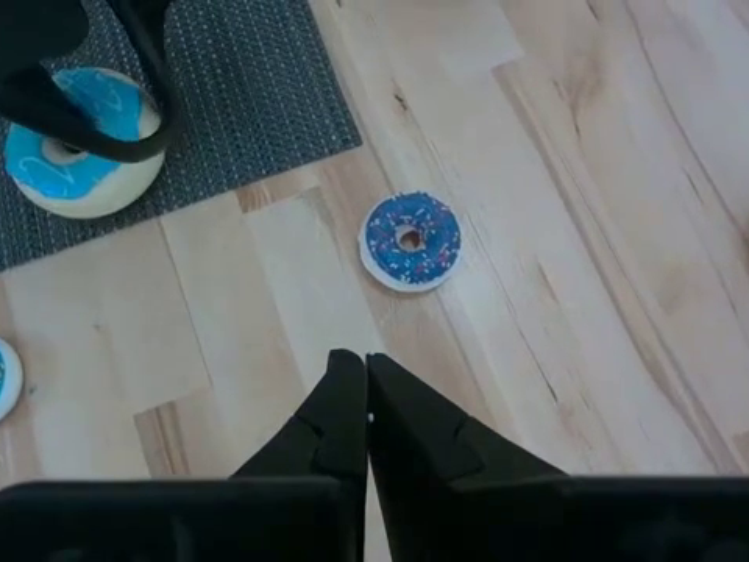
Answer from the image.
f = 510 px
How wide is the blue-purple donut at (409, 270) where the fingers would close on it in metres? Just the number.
0.047
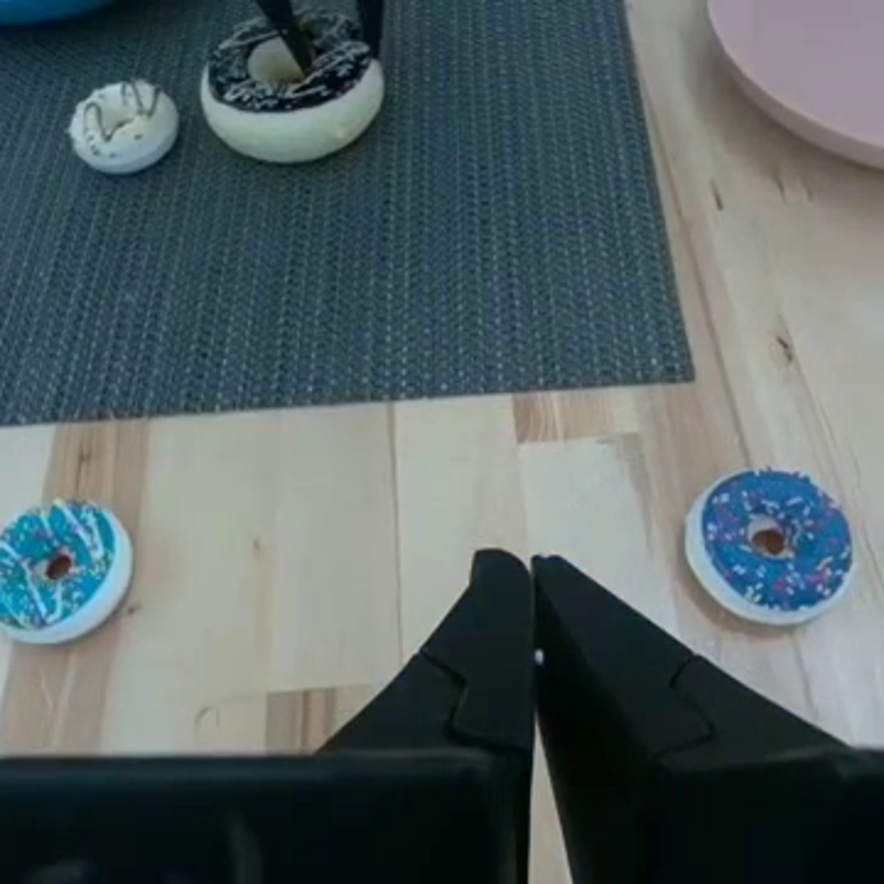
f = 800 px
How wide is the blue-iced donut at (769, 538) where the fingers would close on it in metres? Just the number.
0.048
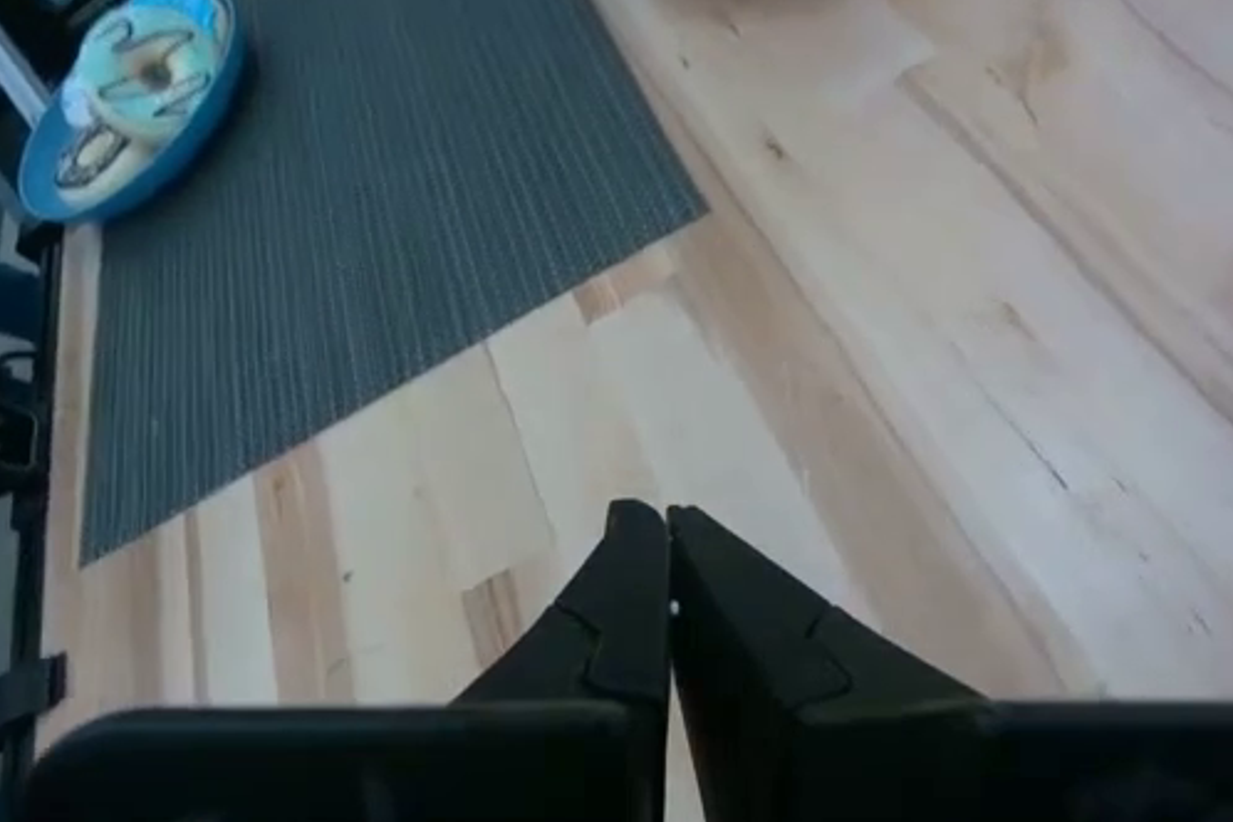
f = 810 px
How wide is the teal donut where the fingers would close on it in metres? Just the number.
0.083
